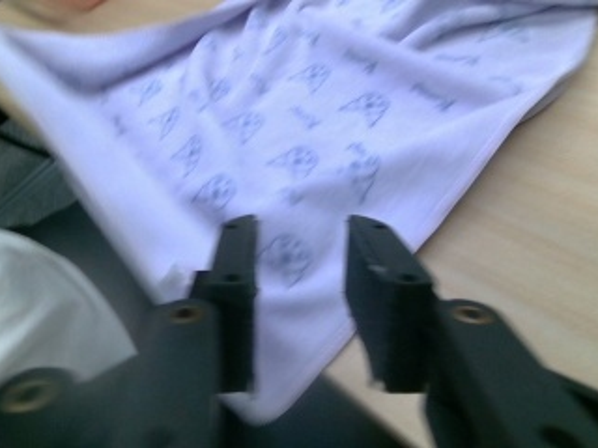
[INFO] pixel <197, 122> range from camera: 28.1 centimeters
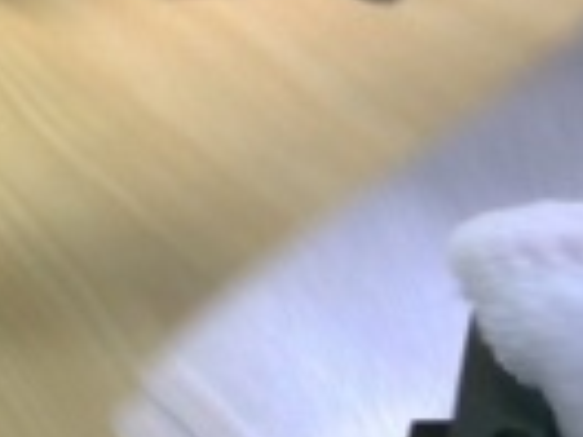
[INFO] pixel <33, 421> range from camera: 23.7 centimeters
